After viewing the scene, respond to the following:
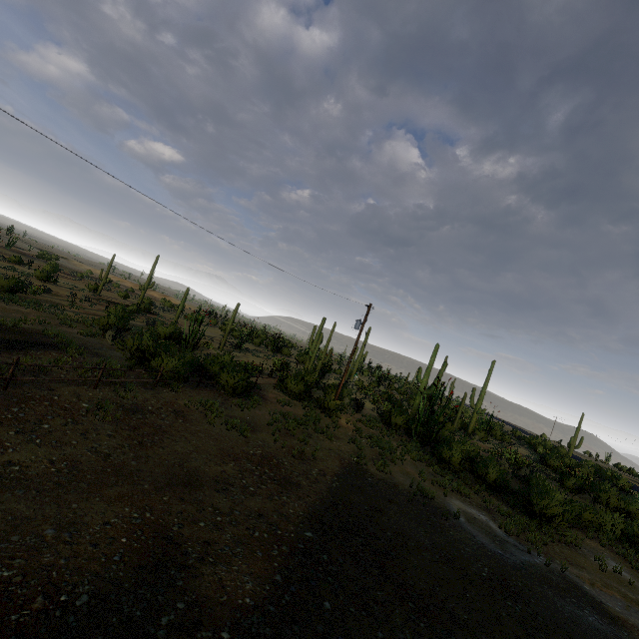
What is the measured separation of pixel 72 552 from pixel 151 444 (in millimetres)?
4399

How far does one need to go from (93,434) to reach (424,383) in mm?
22643

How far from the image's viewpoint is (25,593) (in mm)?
3979

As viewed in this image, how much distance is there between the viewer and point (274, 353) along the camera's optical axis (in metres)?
54.2

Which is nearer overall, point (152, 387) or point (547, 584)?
point (547, 584)

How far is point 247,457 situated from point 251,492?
2197 mm

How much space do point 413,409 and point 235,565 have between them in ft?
72.6

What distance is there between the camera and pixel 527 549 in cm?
1160

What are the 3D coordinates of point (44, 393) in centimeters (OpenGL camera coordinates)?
(-820, -222, -952)

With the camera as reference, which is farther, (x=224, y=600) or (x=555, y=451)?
(x=555, y=451)

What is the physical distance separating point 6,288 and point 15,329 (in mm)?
13341

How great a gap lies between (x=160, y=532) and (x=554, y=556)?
577 inches

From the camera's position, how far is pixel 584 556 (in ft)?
44.9

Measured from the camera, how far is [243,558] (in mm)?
5922

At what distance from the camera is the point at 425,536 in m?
9.73

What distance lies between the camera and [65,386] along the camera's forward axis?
10.5 m

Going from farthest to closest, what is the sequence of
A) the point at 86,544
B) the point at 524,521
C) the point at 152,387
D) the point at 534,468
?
the point at 534,468 → the point at 524,521 → the point at 152,387 → the point at 86,544

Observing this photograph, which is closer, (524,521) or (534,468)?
(524,521)

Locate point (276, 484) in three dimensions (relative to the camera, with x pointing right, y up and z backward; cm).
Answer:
(-130, -494, -955)

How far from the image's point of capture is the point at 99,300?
146 feet

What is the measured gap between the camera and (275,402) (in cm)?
1905

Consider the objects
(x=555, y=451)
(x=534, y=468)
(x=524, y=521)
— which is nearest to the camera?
(x=524, y=521)

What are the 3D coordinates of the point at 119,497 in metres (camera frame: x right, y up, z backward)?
(-3.96, -3.53, -6.32)
